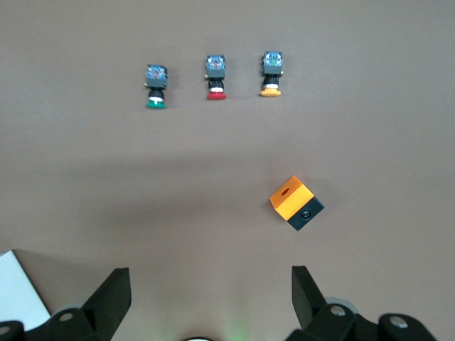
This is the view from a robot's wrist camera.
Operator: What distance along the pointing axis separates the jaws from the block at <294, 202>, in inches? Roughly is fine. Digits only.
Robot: 14
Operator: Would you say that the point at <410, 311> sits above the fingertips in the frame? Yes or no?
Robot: No
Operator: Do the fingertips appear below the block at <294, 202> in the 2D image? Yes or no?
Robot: Yes
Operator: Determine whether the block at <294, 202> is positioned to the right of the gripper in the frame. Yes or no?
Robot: Yes
